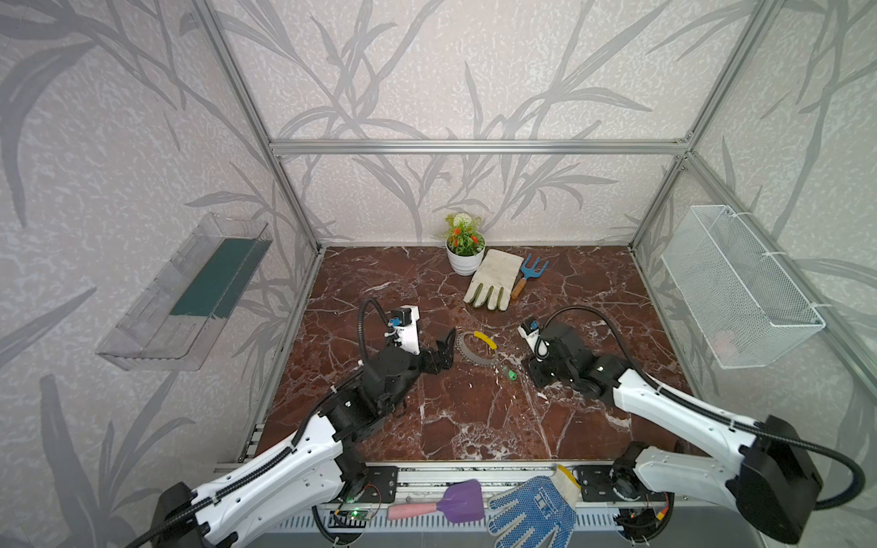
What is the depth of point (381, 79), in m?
0.855
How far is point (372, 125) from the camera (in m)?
0.944
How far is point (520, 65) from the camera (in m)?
0.833
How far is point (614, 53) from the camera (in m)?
0.819
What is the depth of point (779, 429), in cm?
42.8
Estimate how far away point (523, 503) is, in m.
0.724
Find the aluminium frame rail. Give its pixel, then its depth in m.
(658, 148), 0.979 m
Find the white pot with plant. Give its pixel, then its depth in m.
(466, 245), 1.034 m
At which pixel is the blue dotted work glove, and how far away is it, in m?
(540, 512), 0.714 m
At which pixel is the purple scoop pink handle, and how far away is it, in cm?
(462, 502), 72.3 cm
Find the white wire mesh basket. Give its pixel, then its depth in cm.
(742, 318), 79.0 cm
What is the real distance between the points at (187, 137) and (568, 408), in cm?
107.6
